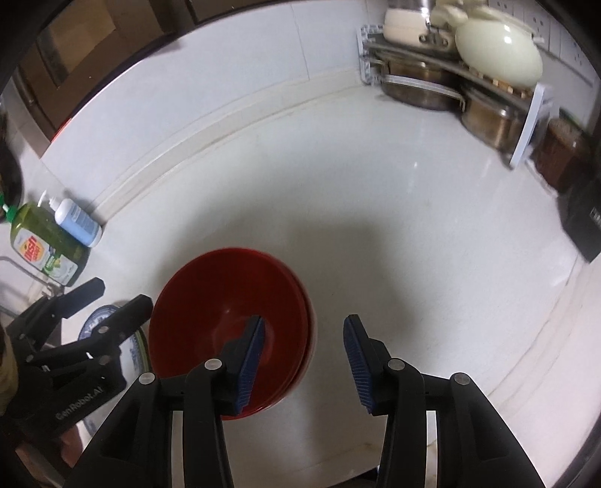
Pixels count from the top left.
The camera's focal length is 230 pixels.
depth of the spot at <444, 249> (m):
0.21
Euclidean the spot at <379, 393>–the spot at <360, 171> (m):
0.27
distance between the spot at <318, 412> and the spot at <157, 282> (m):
0.25
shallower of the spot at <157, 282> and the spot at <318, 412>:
spot at <318, 412>
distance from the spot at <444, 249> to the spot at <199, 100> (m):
0.45
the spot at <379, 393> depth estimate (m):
0.07
